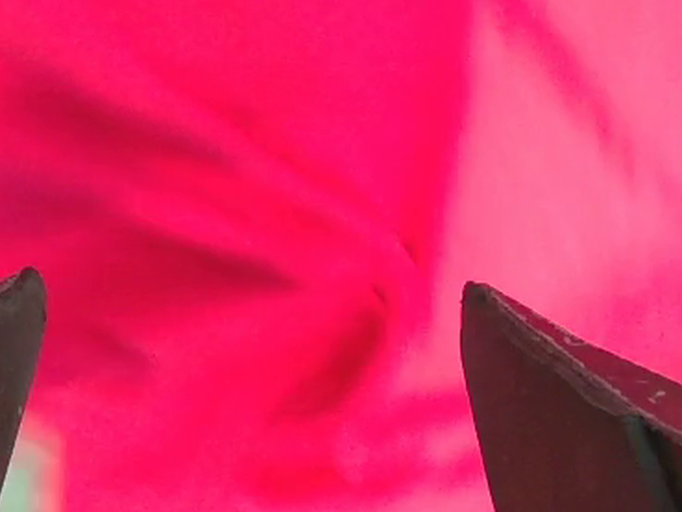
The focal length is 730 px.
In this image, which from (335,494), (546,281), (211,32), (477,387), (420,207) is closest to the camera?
(477,387)

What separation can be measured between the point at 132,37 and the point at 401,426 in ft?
0.604

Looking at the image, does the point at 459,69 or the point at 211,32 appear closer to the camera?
the point at 211,32

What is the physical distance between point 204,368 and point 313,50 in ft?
0.356

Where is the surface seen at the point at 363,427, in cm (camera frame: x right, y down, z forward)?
(0.8, 6.6, 28.4)

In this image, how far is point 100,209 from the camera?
0.660ft

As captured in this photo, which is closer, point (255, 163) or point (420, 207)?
point (255, 163)

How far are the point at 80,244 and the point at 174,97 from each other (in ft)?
0.166

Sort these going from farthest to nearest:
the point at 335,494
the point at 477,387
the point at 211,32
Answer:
the point at 335,494, the point at 211,32, the point at 477,387

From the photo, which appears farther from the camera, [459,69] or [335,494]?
[335,494]

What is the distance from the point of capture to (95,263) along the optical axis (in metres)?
0.208

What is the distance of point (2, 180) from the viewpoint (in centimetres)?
18.4

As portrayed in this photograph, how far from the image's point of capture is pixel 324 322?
25.6 cm

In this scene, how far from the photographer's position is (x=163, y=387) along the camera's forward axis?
0.231 meters

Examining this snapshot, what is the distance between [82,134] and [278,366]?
109mm

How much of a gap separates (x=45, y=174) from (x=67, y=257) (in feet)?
0.087

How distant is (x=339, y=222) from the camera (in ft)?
0.775

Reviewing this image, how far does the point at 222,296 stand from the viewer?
0.232 m

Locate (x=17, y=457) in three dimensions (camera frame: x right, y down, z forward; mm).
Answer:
(-97, 61, 213)

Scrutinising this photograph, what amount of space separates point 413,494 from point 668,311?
0.184 metres

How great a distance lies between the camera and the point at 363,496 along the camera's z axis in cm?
30.6

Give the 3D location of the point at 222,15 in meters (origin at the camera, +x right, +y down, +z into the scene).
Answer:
(-0.034, -0.068, 0.200)

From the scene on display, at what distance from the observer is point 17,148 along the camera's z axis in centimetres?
18.3
